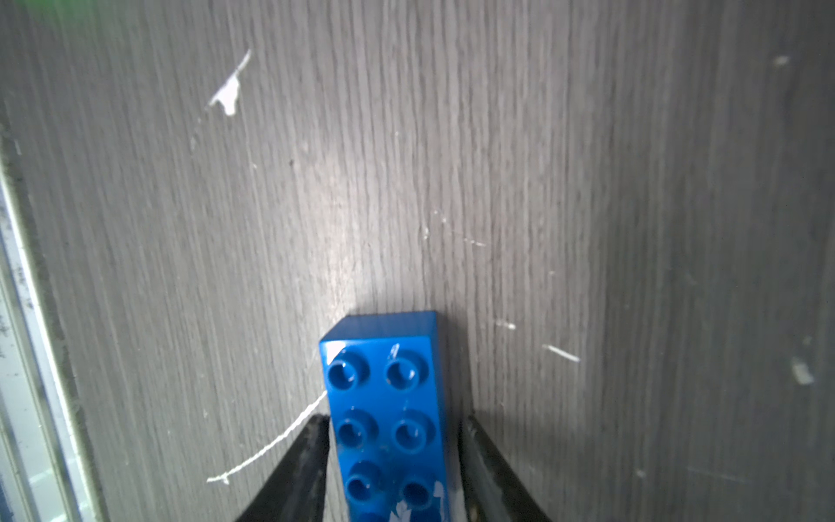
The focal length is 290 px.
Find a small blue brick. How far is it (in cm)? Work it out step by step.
Location: (381, 357)
Endpoints: (333, 425), (445, 414)
Size in the image = √((445 − 333)² + (425 − 414)²) = 113 px
True size ≈ 3.0 cm
Depth = focal length × true size / size in the image = 290 × 3.0 / 113 = 7.7 cm
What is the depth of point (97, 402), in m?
0.12
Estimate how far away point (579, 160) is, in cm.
7.4
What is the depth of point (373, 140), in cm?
8.3
